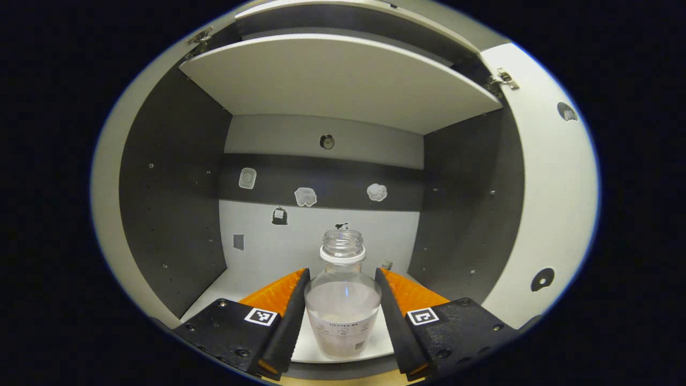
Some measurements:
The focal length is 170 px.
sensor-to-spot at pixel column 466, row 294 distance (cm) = 19
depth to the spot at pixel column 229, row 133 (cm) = 31
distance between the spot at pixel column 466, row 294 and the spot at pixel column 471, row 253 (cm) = 9
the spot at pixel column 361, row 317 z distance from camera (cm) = 9
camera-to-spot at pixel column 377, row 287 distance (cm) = 11
